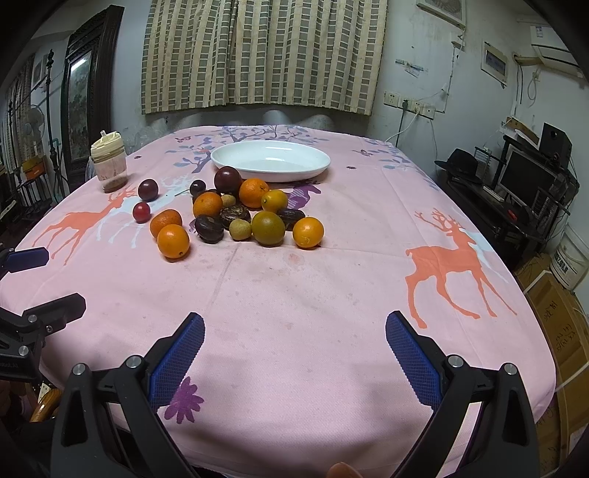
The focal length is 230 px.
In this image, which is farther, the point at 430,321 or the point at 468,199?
the point at 468,199

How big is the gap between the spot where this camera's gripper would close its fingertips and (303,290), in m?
0.08

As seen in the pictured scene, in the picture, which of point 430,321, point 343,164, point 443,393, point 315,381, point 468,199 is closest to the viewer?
point 443,393

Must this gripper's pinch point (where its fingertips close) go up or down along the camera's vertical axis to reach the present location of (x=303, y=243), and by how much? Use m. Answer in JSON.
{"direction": "up", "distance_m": 0.044}

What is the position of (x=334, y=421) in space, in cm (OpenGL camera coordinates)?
(2.6, -11.3, -11.6)

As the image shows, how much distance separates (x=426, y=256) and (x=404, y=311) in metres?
0.11

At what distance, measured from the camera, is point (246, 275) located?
0.716 feet

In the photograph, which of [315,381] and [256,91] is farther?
[256,91]

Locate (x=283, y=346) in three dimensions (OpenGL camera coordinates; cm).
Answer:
(-0.9, -7.3, -16.1)

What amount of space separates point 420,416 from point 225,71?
1.33 m

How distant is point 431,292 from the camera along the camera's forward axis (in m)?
0.22

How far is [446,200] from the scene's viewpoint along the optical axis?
1.351ft

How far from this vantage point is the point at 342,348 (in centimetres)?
16.4

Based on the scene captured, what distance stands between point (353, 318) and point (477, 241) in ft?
0.97

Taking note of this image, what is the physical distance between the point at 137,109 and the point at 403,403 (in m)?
1.88

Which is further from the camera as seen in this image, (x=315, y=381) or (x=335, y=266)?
(x=335, y=266)

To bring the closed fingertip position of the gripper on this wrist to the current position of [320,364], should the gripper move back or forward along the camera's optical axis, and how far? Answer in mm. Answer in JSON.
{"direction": "forward", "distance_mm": 23}

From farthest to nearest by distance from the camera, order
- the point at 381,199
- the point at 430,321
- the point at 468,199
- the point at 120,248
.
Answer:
the point at 468,199 > the point at 381,199 > the point at 120,248 > the point at 430,321

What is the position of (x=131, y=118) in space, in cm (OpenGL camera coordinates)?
(-117.9, 95.1, -110.2)

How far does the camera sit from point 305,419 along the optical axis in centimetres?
11.7

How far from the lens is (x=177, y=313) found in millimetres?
174

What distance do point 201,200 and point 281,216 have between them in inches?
4.30

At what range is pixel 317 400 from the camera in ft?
0.42

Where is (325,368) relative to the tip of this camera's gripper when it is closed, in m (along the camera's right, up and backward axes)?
(0.021, -0.050, -0.020)

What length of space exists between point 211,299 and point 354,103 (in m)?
1.19

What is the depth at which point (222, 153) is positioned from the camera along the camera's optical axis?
46.9 centimetres

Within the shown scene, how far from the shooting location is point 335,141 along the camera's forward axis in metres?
0.72
